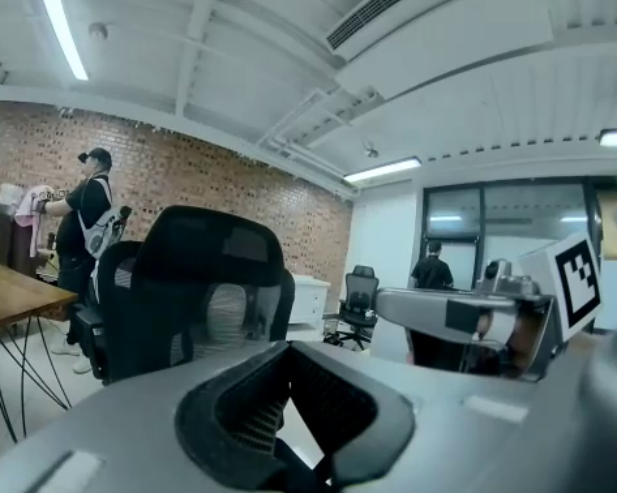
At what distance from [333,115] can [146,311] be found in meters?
2.33

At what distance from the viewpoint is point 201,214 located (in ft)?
1.35

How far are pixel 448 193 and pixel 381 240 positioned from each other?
55.66 inches

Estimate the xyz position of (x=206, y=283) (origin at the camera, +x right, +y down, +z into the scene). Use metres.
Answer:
(-0.245, 0.090, 0.435)

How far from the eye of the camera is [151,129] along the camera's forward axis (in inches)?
71.73

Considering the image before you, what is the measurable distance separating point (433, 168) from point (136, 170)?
416.4cm

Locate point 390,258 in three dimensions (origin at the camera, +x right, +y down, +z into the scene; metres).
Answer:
(1.448, 0.215, 3.367)

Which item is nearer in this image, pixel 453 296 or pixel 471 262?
pixel 453 296

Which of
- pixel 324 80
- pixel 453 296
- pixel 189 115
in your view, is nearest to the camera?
pixel 453 296

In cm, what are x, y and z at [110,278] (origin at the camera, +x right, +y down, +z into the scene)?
(-41.2, 6.7, 29.5)

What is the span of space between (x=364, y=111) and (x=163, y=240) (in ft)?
7.62

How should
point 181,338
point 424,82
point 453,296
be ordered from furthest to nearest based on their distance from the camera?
point 424,82
point 181,338
point 453,296

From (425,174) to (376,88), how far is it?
2051 mm

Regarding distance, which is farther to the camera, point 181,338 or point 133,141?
point 133,141

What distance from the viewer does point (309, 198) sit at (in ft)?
11.00

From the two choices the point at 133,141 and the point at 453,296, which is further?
the point at 133,141

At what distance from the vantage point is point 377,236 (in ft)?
11.76

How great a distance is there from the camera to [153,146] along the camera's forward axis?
186.0 cm

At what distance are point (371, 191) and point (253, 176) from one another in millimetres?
2288

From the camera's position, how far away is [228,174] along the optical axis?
249.0 cm

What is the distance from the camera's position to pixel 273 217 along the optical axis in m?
2.95

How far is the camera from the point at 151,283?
352mm

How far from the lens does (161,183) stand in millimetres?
1970
